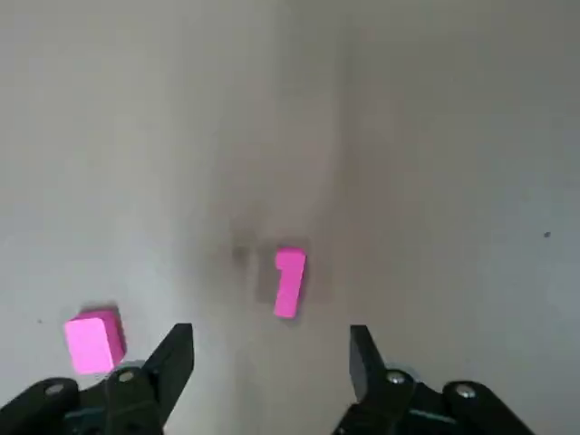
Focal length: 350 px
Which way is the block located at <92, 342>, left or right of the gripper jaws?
left
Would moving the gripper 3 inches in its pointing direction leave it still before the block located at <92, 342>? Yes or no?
No.
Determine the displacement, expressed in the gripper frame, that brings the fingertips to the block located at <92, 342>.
Left by 4.1 inches, down by 0.9 inches, forward by 1.4 inches.
